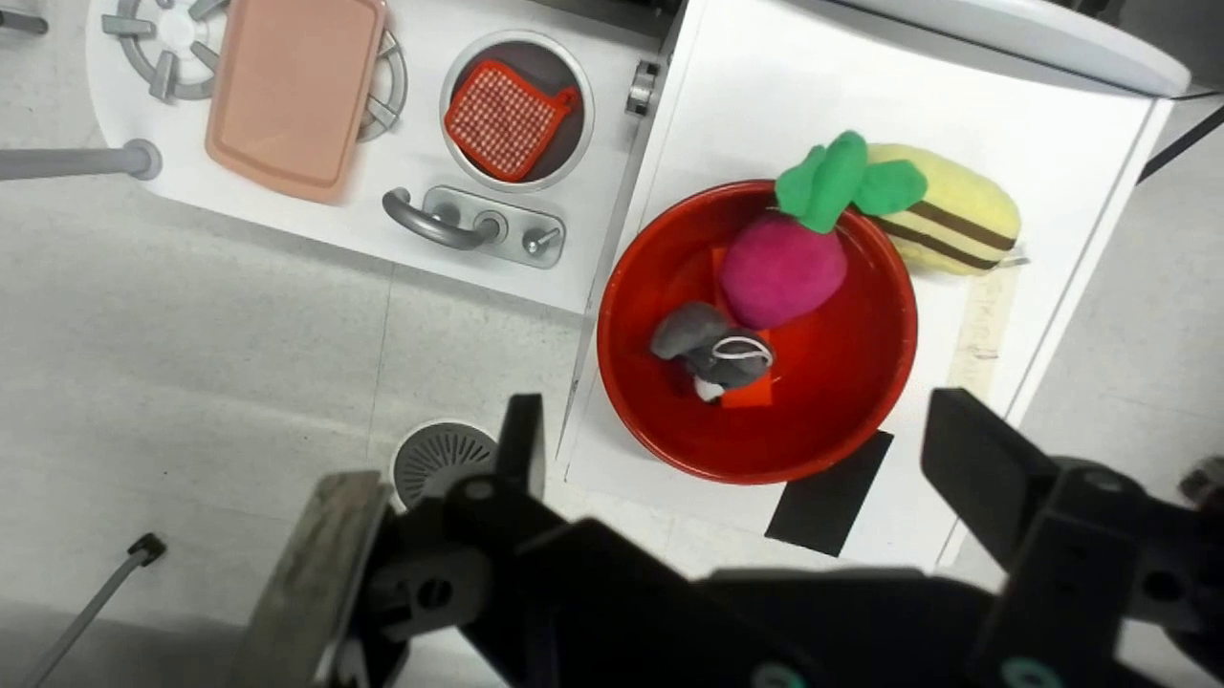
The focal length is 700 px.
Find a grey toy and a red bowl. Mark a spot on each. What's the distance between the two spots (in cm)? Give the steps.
Grey toy: at (724, 352), depth ≈ 36.0 cm
Red bowl: at (839, 371), depth ≈ 39.3 cm
Difference across the image ≈ 7.1 cm
Depth difference = 39.3 - 36.0 = 3.3 cm
Total distance = √(difference across the image² + depth difference²) = √(7.1² + 3.3²) = 7.8 cm
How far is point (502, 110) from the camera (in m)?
0.769
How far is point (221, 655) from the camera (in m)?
1.548
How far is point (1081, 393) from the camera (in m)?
1.289
